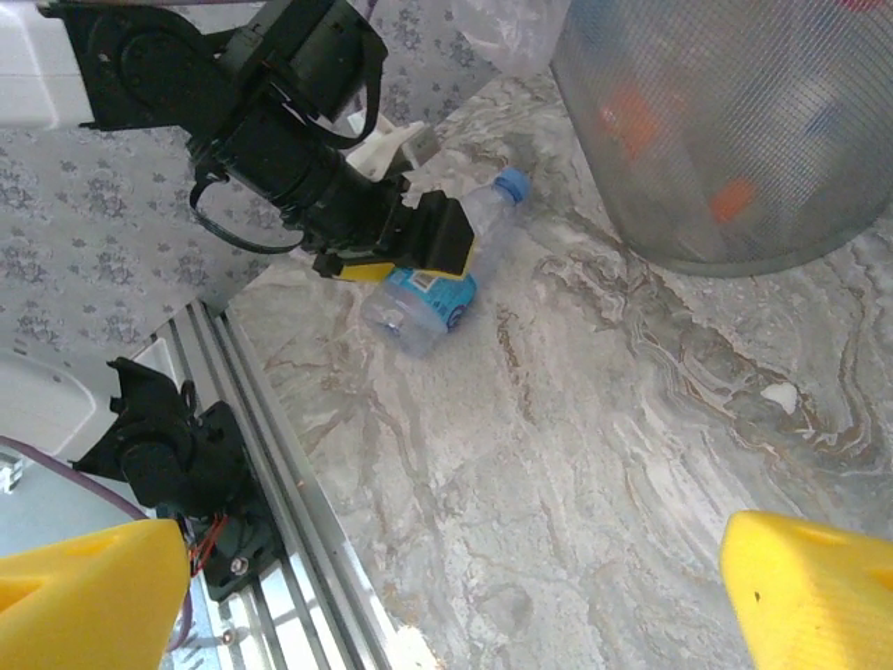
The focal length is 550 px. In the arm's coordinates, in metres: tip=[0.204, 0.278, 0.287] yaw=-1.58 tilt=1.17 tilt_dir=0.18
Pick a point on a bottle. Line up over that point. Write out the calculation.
Bottle: at (413, 307)
Where the gripper would land: below the picture
Offset right in the picture: about -0.120 m
Offset up in the picture: about 0.270 m
Picture right, in the arm's axes = (cos(yaw), sin(yaw)) = (cos(-1.58), sin(-1.58)) = (-0.009, -1.000)
Picture up, in the arm's axes = (-sin(yaw), cos(yaw)) = (1.000, -0.009)
Move = offset right * picture right + offset up * picture up = -0.120 * (-0.009, -1.000) + 0.270 * (1.000, -0.009) = (0.271, 0.118) m
Goal = tip + move = (0.204, 0.278) + (0.271, 0.118) = (0.475, 0.396) m
Distance to move = sqrt(0.271^2 + 0.118^2) = 0.296 m
Lined up already (within 0.02 m)? 0.296 >= 0.02, so no
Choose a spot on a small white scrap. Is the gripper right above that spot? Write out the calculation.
Small white scrap: at (783, 394)
Where the gripper would land: below the picture
Offset right in the picture: about 0.115 m
Offset up in the picture: about 0.156 m
Picture right, in the arm's axes = (cos(yaw), sin(yaw)) = (cos(-1.58), sin(-1.58)) = (-0.009, -1.000)
Picture up, in the arm's axes = (-sin(yaw), cos(yaw)) = (1.000, -0.009)
Move = offset right * picture right + offset up * picture up = 0.115 * (-0.009, -1.000) + 0.156 * (1.000, -0.009) = (0.155, -0.116) m
Goal = tip + move = (0.204, 0.278) + (0.155, -0.116) = (0.359, 0.162) m
Distance to move = sqrt(0.155^2 + (-0.116)^2) = 0.194 m
Lined up (within 0.02 m)? 0.194 >= 0.02, so no
